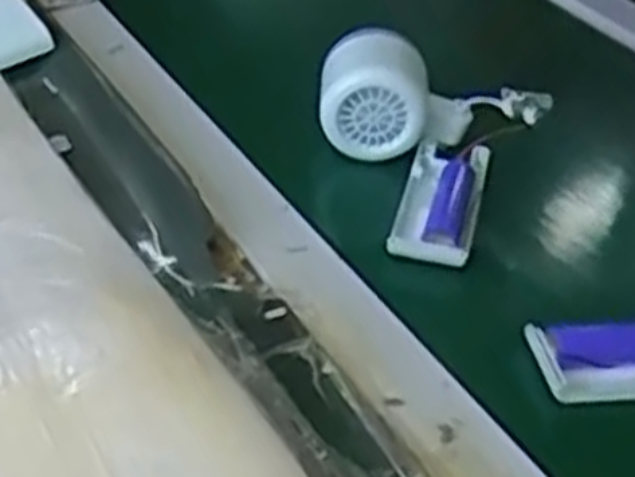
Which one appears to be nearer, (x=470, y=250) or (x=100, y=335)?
(x=100, y=335)

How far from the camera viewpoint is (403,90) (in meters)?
0.579

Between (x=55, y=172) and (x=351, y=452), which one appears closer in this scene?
(x=351, y=452)

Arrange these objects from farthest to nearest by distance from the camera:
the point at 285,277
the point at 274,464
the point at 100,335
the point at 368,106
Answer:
the point at 368,106
the point at 285,277
the point at 100,335
the point at 274,464

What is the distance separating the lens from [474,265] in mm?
527

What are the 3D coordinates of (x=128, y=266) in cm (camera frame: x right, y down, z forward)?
(-8.6, 1.3, 48.4)

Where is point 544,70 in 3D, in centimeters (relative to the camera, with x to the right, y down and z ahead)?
(34.4, -25.5, 165.7)

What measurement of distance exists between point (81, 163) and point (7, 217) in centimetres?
8.5

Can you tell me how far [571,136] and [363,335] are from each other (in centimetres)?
126.7

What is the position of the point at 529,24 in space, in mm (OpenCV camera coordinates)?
(316, -319, 1628)

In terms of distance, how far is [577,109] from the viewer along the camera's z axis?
5.358 feet

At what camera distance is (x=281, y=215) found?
53.3 centimetres

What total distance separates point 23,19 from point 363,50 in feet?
0.726

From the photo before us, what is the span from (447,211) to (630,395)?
13.5cm

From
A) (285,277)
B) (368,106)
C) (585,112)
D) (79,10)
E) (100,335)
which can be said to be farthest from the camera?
(585,112)

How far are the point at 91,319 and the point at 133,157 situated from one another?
14.3 centimetres

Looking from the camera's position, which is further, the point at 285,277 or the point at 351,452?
the point at 285,277

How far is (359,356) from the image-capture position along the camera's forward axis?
465mm

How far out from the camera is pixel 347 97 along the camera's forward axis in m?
0.571

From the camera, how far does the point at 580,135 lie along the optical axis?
5.458 ft

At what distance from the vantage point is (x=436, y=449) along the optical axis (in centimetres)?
42.3

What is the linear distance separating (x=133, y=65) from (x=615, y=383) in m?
0.341

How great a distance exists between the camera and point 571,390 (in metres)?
0.451
